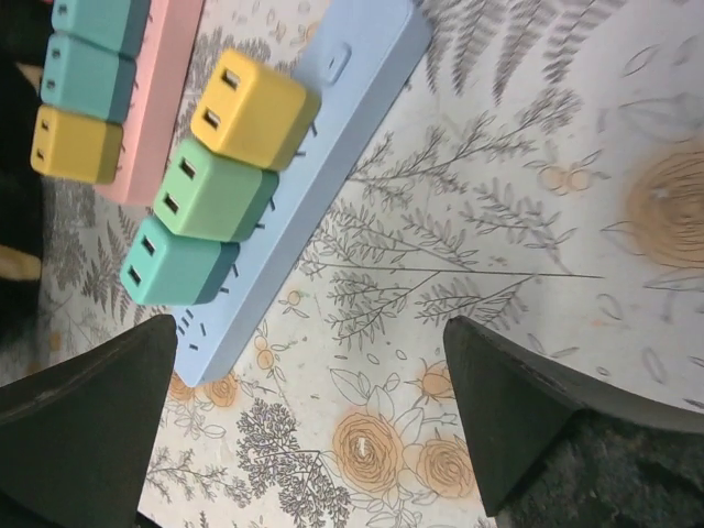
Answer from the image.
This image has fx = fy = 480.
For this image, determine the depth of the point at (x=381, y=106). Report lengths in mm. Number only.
225
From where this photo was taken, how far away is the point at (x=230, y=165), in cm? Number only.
20.4
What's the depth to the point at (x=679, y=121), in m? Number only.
0.176
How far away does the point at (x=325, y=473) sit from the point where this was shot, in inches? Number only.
9.9
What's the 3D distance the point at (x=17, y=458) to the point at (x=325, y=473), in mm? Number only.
205
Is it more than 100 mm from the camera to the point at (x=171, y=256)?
Yes.
